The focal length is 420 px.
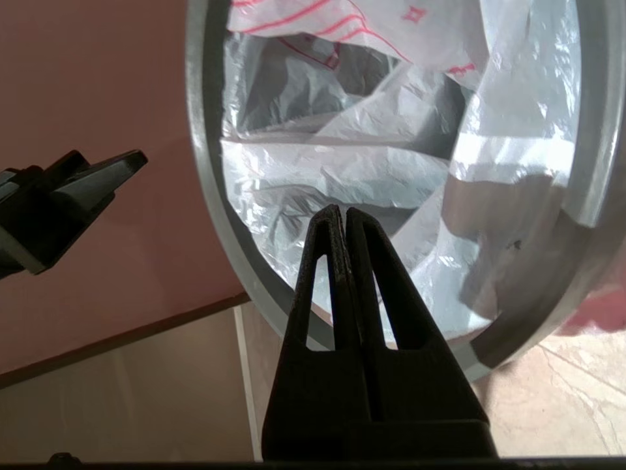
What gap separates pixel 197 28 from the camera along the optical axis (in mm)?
266

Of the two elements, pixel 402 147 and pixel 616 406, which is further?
pixel 616 406

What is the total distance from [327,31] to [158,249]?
0.530 meters

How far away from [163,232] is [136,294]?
0.376 ft

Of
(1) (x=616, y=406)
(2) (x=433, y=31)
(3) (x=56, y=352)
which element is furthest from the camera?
(3) (x=56, y=352)

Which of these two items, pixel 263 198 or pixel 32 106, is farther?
pixel 32 106

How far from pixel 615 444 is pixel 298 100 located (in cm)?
41.0

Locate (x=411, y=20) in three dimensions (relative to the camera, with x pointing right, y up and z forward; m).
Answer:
(0.052, 0.114, 0.222)

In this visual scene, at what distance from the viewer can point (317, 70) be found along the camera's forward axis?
296mm

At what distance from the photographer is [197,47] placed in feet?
0.896

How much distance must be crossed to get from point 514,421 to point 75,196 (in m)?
0.484

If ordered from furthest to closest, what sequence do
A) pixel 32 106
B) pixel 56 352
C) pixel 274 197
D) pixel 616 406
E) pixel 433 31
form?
1. pixel 56 352
2. pixel 32 106
3. pixel 616 406
4. pixel 274 197
5. pixel 433 31

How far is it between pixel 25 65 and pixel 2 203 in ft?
0.974

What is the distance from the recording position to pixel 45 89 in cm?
51.0

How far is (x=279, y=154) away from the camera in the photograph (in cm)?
29.1

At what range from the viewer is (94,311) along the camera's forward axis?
2.139ft

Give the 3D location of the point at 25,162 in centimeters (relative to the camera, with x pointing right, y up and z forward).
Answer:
(-36.5, 9.2, 52.3)

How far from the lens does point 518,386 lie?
445 mm

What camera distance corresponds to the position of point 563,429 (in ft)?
1.354

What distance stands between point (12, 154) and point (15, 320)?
236mm

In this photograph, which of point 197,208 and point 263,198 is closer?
point 263,198

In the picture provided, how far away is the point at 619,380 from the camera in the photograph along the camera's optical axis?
14.31 inches

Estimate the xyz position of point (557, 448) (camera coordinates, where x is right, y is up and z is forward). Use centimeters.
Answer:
(25.1, -21.9, 42.7)
